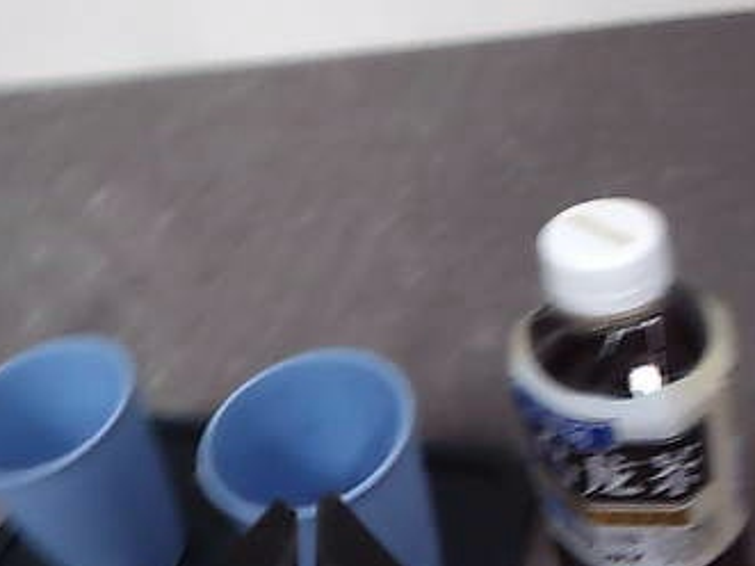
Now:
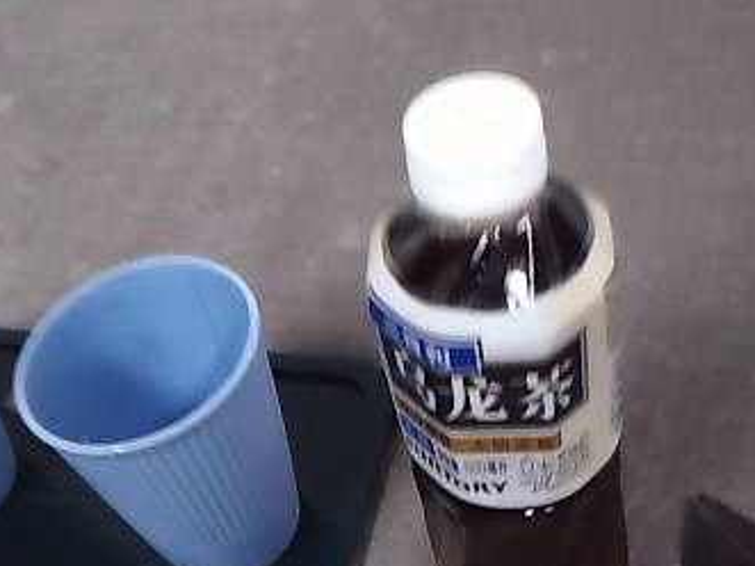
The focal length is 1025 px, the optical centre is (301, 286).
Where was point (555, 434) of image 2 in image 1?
[684, 510]
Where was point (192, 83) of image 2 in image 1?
[334, 199]
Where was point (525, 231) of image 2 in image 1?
[654, 329]
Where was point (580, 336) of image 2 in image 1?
[706, 422]
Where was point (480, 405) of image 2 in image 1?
[615, 481]
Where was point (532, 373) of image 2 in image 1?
[663, 453]
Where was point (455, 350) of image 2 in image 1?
[593, 430]
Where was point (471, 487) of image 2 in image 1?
[608, 558]
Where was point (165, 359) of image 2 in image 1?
[326, 441]
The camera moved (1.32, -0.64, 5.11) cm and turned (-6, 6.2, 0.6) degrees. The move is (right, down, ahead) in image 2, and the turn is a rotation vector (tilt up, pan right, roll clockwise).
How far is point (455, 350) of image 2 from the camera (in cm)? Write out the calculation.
In image 1: (593, 430)
Lens distortion: small
Corrected for the turn = (593, 430) rotated by (6, -6.2, -0.6) degrees = (475, 317)
Shift in y = 317 - 350 = -33 px
Pixels from centre = 317 - 286 = 31 px
Depth = (focal length * move down - pixels from centre * move ahead) / shift = (1025 * (-0.64) - 31 * 5.11) / (-33) = (-656 - 158.41) / (-33) = -814.41 / (-33) = 24.7 cm
